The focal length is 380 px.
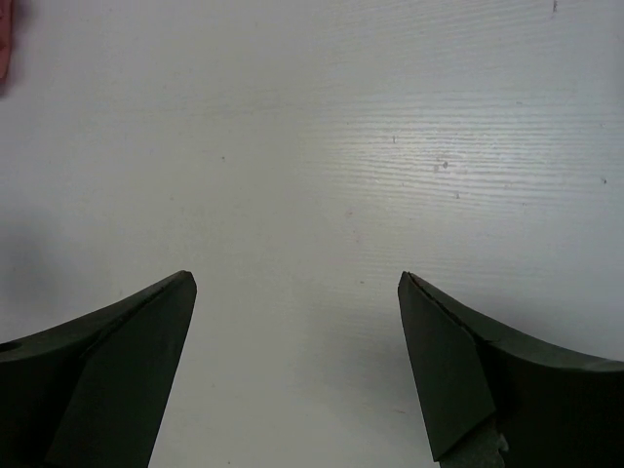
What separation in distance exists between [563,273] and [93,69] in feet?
1.561

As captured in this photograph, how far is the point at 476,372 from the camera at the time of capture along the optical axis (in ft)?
0.272

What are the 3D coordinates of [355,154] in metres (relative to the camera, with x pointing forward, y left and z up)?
(0.284, -0.032, 0.063)

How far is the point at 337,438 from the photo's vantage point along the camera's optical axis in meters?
0.295

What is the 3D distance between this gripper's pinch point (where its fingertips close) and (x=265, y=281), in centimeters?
17.5

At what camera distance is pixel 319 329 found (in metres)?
0.299

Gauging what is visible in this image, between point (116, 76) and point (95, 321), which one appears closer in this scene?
point (95, 321)

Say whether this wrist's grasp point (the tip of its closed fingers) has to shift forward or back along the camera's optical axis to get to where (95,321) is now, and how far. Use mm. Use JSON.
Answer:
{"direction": "back", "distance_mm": 55}

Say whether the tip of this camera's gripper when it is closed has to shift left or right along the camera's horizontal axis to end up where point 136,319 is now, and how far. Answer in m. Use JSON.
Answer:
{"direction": "left", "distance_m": 0.041}

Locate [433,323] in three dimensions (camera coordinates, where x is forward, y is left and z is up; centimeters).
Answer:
(11.2, -3.6, -2.4)

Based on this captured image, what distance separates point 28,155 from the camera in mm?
464

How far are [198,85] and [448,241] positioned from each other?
259mm

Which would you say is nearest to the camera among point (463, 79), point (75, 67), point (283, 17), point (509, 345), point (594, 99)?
point (509, 345)

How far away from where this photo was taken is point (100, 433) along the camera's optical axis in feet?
0.280

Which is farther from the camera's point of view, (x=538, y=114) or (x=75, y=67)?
(x=75, y=67)

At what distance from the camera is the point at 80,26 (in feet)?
1.370

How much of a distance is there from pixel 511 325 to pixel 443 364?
167 mm

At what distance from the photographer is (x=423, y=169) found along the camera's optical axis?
26.3cm

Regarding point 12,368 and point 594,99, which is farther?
point 594,99

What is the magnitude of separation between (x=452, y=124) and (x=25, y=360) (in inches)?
10.13

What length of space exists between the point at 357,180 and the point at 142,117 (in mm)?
237

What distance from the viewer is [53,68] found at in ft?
1.442

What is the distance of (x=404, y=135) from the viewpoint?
0.269m

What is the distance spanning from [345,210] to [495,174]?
105 mm

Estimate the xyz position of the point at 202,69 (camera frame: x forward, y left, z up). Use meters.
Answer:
(0.345, 0.100, 0.155)

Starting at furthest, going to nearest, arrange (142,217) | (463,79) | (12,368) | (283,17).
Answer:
(142,217), (283,17), (463,79), (12,368)

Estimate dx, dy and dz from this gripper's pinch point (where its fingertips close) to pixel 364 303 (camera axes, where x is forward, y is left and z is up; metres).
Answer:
(0.134, -0.045, -0.031)
